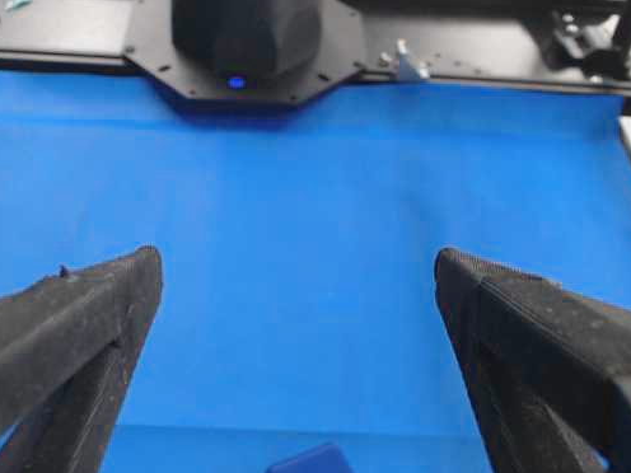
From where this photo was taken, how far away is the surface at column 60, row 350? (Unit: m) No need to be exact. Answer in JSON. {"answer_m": 0.11}
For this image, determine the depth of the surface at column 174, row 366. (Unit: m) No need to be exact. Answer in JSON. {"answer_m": 0.48}
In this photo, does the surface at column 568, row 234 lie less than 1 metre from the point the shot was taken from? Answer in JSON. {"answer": true}
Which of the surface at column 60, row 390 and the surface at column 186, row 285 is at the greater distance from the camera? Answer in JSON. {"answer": "surface at column 186, row 285"}
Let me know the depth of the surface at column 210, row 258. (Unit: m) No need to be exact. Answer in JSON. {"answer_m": 0.54}
